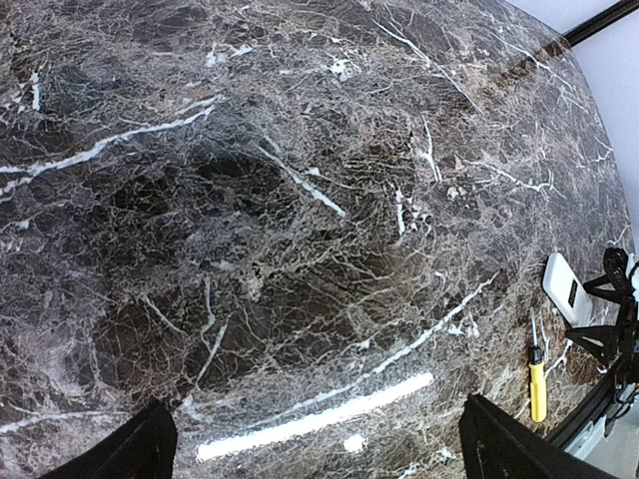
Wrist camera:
If you faced the camera, which of your ears, right or left, would be farther from the dark label located at 573,289?
Answer: Right
Which side should I shove the dark label located at 573,289 from, left or right, so it slides out of the frame across the more distant side edge?
Answer: Right
Suppose a toy car drives from the screwdriver located at 537,379 straight to the photo's left side. Does it have to cross the middle of the photo?
Answer: Yes
